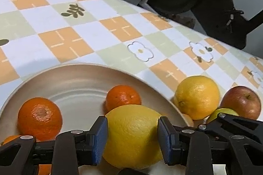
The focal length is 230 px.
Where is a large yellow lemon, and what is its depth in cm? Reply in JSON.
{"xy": [132, 141], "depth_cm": 15.4}
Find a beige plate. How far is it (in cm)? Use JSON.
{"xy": [80, 73], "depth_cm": 22.9}
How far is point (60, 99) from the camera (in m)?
0.21
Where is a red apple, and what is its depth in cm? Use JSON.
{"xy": [241, 101], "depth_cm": 28.1}
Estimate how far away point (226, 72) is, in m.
0.42
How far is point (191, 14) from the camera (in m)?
1.46
